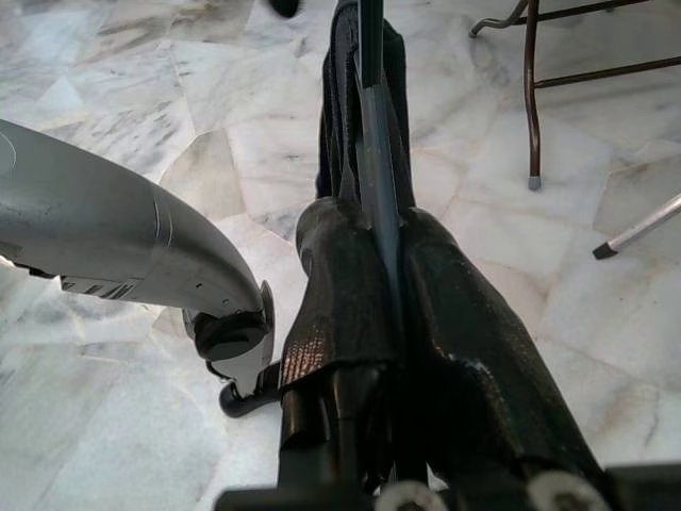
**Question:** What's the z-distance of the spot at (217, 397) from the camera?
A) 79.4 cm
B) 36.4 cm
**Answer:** A

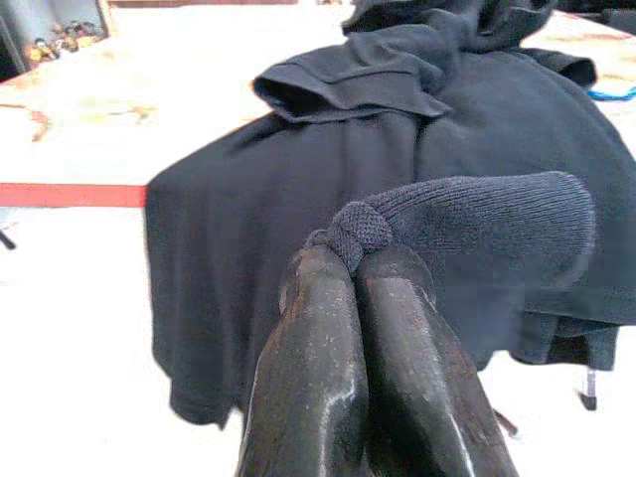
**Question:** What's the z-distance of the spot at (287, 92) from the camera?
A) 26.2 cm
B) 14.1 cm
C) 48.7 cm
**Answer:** A

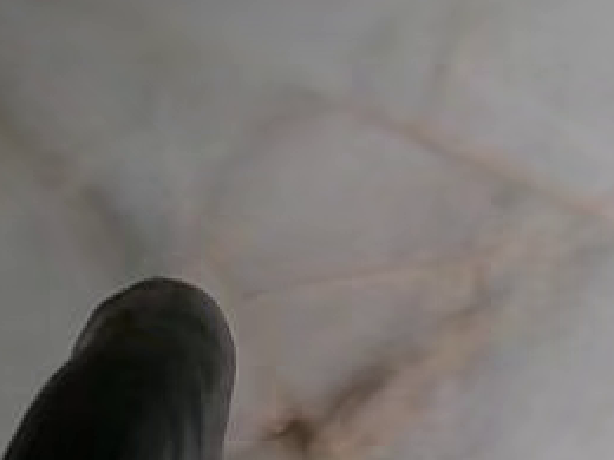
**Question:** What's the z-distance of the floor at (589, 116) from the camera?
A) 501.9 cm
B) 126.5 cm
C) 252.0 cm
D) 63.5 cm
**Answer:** D

